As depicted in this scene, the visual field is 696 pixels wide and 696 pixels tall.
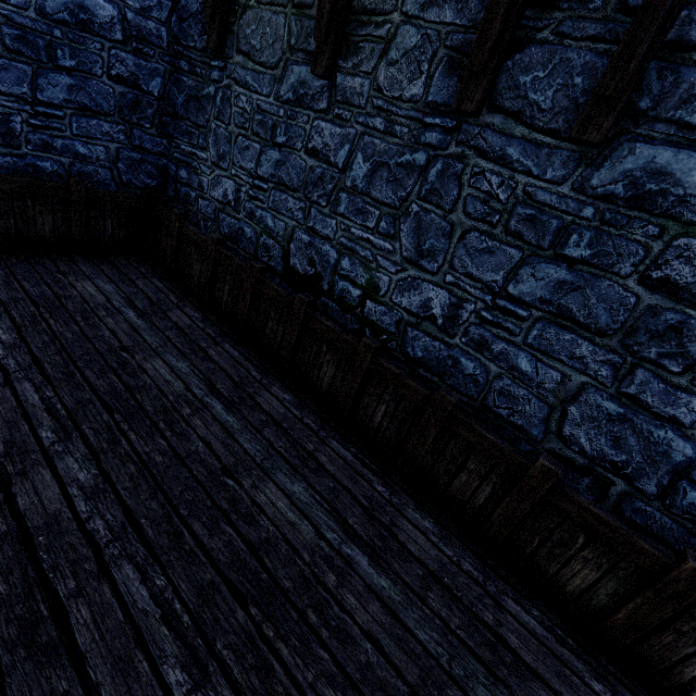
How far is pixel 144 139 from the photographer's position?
5273 mm

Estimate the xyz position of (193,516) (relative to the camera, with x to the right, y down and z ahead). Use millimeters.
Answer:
(-1139, 1234, 2557)

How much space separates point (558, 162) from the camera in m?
2.62

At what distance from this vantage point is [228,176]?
4.96 meters

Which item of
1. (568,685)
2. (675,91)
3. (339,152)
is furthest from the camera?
(339,152)

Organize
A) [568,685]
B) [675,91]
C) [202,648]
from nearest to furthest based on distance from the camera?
[202,648]
[675,91]
[568,685]

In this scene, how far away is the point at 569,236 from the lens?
8.75ft

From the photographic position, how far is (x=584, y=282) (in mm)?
2658

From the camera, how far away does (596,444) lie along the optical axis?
9.20 feet

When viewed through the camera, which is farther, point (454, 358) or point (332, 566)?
point (454, 358)

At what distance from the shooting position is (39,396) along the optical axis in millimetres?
2994

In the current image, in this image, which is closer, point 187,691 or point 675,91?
point 187,691

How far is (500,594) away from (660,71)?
3.89m

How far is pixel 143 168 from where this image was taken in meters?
5.45

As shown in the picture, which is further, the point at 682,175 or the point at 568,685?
the point at 568,685

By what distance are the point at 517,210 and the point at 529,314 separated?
86 cm

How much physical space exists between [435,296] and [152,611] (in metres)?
3.16

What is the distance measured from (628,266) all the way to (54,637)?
4142 mm

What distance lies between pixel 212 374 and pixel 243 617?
2466 mm

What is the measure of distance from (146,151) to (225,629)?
621cm

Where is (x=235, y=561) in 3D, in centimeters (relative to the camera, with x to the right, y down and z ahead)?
(-77, 147, 239)

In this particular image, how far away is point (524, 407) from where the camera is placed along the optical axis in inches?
121

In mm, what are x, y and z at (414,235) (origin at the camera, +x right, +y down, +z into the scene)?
(657, -1106, 3420)
